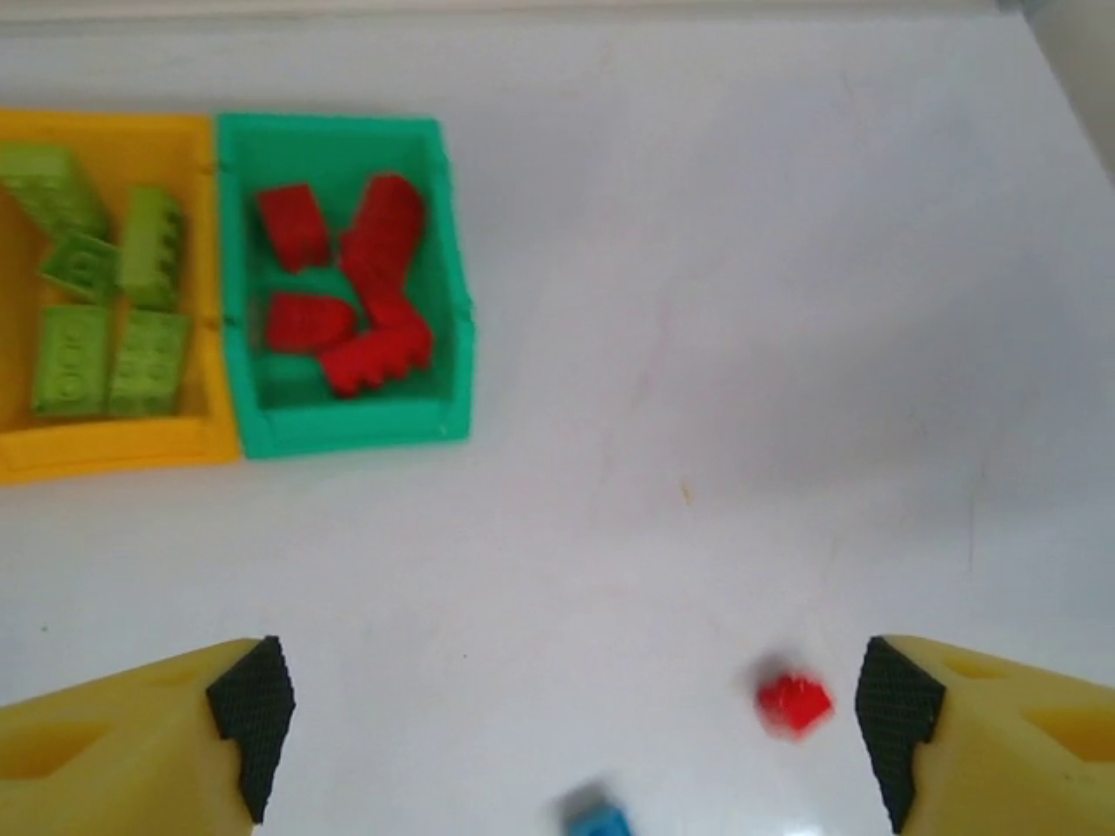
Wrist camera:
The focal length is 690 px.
Of the two objects the lime brick at column 152, row 242 and the green container at column 288, row 413, which is shorter lengthwise in real life? The lime brick
To land on the lime green lego at column 72, row 373, should the lime brick at column 152, row 242 move up or down on screen? Down
To reach the lime brick at column 152, row 242 in this image, which way should the green container at column 288, row 413 go vertically? Up
Would a person carrying the green container at column 288, row 413 over to the lime green lego at column 72, row 373 have to move it toward the right or the left side of the photo? Left
